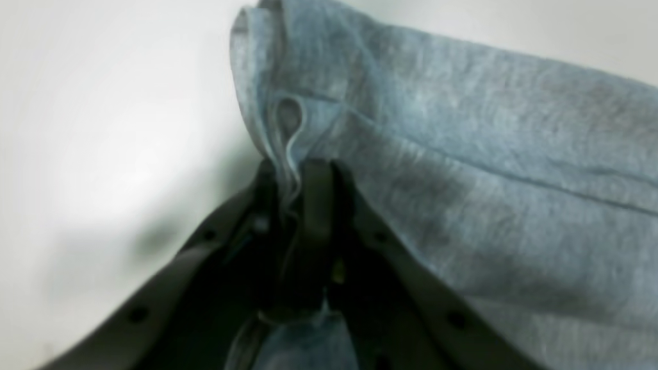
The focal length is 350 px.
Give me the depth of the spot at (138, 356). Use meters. Maybe 0.050 m.
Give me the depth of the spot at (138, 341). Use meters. Maybe 0.053 m.
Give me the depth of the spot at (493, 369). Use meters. Maybe 0.053 m.
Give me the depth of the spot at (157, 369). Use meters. Maybe 0.052 m.
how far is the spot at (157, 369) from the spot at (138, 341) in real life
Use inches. About 0.2 in apart.
